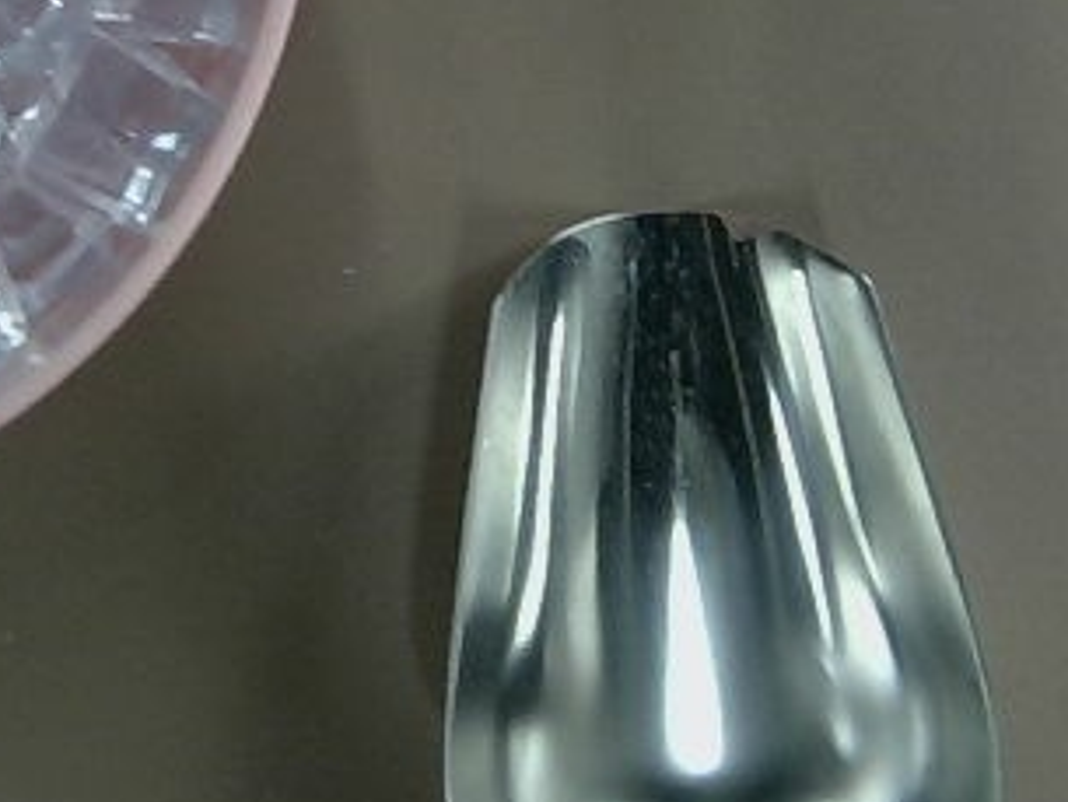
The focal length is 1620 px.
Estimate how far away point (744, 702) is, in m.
0.308
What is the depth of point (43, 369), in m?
0.236
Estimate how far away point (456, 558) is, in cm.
32.9
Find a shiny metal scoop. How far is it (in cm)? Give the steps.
Location: (723, 751)
Edges: (456, 632), (971, 632)
Size in the image = 971 - 456 = 515 px
Physical size: about 9.7 cm
Depth = focal length * physical size / size in the image = 1620 * 9.7 / 515 = 30.5 cm
